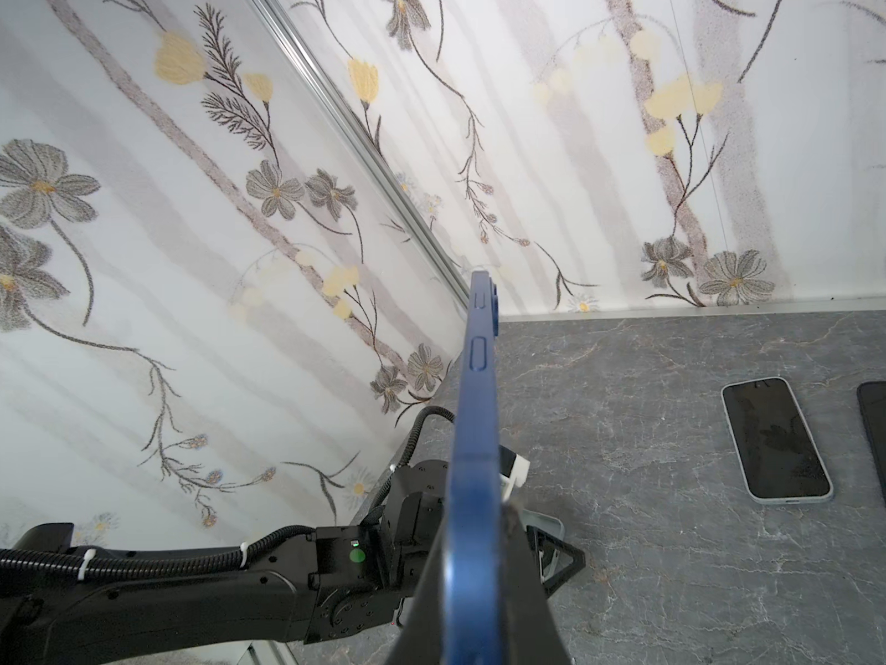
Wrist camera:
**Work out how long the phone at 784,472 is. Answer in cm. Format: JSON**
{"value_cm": 15}

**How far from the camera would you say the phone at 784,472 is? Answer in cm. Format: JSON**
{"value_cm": 41}

